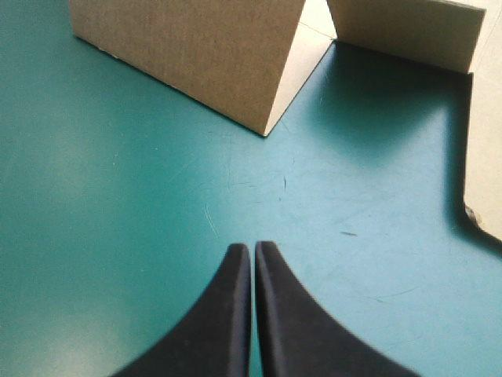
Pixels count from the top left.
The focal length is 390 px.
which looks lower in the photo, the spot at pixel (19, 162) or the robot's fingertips The robot's fingertips
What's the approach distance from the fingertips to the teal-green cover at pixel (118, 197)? 13.0 centimeters
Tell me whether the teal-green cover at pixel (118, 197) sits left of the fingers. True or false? True
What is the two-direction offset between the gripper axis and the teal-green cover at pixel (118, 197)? Left: 8.5 centimeters, down: 3.5 centimeters
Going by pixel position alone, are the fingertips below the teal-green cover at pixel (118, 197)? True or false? True
